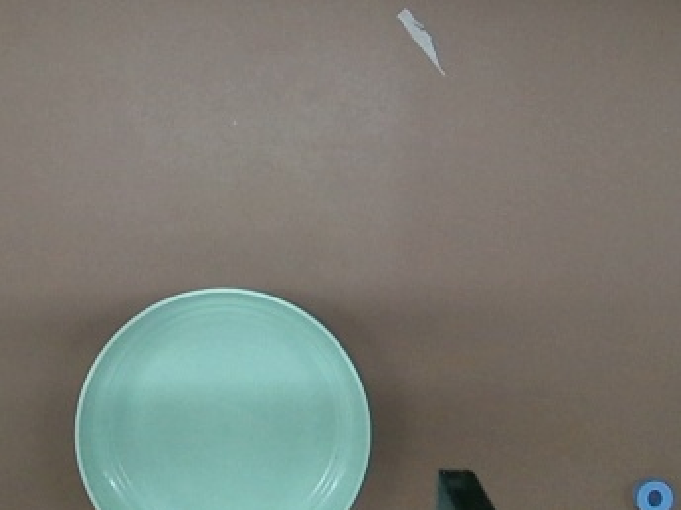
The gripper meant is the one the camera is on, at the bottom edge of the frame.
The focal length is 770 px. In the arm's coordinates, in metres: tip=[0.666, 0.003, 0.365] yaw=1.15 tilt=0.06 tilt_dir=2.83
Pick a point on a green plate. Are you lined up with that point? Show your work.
Green plate: at (224, 425)
Going straight down, the gripper lands at: (249, 270)
Gap right in the image ≈ -0.019 m
Gap up in the image ≈ -0.109 m
Image right, in the arm's axes = (cos(yaw), sin(yaw)) = (cos(1.15), sin(1.15)) = (0.408, 0.913)
Image up, in the arm's axes = (-sin(yaw), cos(yaw)) = (-0.913, 0.408)
Move = gap right · image right + gap up · image up = -0.019 · (0.408, 0.913) + (-0.109) · (-0.913, 0.408) = (0.092, -0.062) m
Goal = tip + move = (0.666, 0.003) + (0.092, -0.062) = (0.758, -0.059) m
Distance to move = √(0.092² + (-0.062)²) = 0.111 m
Lined up (within 0.02 m)? 0.111 ≥ 0.02, so no
